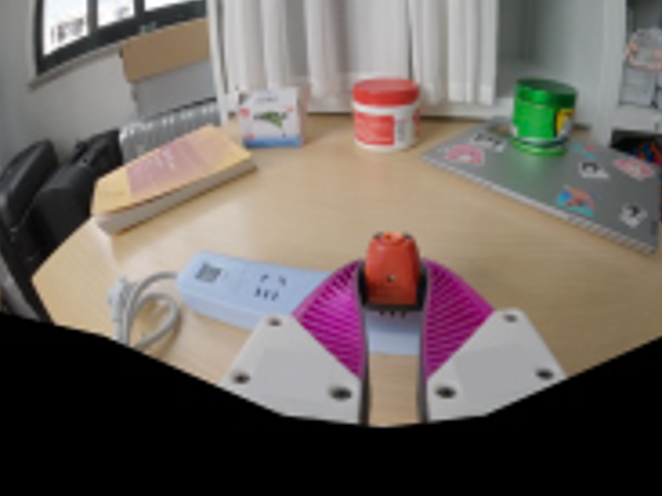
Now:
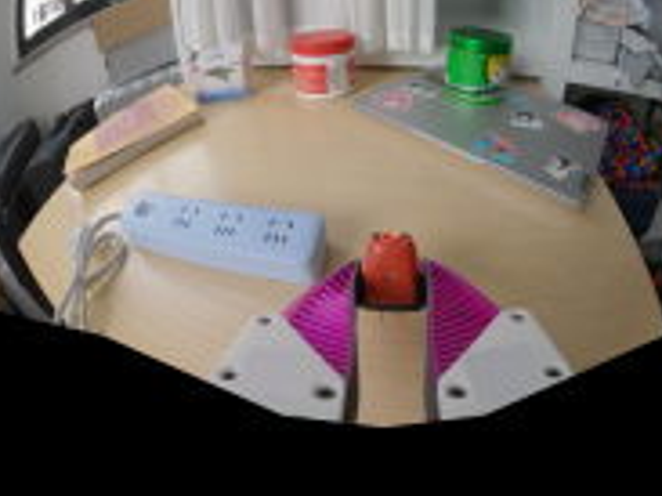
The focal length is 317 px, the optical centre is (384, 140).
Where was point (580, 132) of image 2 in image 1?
[639, 179]
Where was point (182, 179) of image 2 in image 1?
[241, 234]
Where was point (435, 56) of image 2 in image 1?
[496, 106]
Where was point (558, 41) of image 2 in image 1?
[607, 88]
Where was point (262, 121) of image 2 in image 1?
[325, 173]
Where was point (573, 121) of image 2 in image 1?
[631, 168]
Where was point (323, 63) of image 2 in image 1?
[390, 113]
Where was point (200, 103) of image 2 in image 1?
[249, 148]
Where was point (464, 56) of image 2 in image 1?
[533, 107]
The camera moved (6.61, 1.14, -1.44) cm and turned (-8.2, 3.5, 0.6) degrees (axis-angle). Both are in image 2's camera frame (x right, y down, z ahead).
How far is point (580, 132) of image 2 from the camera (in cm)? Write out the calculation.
Match in image 1: (639, 179)
Lens distortion: too large to triangulate
Estimated depth ≈ 34.5 cm
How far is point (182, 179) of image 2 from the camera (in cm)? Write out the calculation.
Match in image 1: (241, 234)
Lens distortion: too large to triangulate
Estimated depth ≈ 29.9 cm
